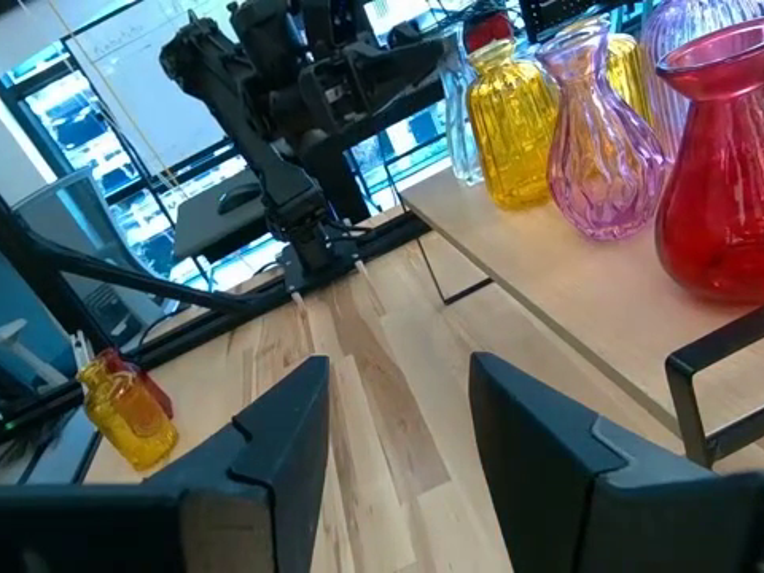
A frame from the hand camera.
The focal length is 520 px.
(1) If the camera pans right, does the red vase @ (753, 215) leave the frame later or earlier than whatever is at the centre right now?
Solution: later
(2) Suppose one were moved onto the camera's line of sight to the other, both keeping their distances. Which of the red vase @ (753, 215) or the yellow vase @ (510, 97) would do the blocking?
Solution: the red vase
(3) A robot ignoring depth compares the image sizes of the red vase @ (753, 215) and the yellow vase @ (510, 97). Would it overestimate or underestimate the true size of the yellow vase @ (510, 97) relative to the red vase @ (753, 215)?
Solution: underestimate
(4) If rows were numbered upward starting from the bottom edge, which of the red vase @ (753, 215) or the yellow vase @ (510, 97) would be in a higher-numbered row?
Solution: the yellow vase
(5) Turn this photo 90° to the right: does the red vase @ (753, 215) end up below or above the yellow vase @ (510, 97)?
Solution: below
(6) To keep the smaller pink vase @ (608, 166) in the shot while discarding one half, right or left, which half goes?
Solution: left
